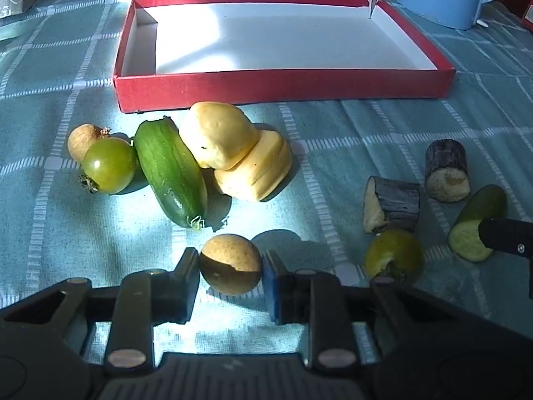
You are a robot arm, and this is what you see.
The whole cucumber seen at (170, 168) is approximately 3.0 centimeters in width.
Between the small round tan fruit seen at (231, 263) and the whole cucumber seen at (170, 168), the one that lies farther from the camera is the whole cucumber.
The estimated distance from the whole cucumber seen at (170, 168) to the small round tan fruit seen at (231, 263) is 7.9 centimeters.
